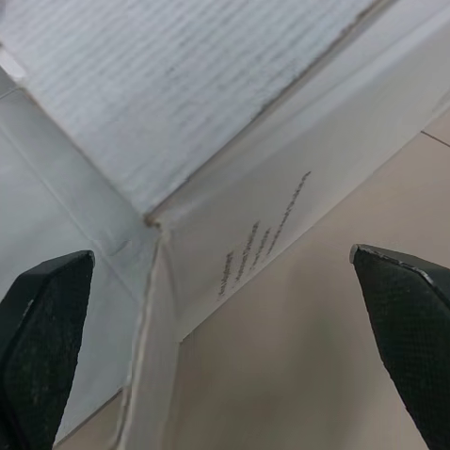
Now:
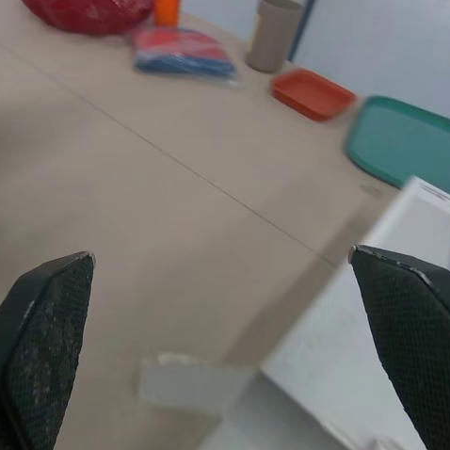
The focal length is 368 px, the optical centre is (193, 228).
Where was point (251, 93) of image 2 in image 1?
out of view
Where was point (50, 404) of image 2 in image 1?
on the gripper
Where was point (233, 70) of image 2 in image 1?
out of view
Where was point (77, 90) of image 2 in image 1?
out of view
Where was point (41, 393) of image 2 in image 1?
on the gripper
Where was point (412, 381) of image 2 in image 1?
on the gripper
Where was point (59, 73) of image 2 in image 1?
out of view
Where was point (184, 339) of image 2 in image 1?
out of view
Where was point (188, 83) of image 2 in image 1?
out of view
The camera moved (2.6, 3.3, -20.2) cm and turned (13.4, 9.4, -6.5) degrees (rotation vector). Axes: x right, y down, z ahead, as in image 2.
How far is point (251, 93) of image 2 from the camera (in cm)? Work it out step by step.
In image 1: out of view, so can't triangulate
Depth by eye ≈ 56.2 cm
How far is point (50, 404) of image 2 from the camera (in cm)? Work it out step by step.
In image 1: it moves with the camera, so can't triangulate
Depth by eye ≈ 6.9 cm
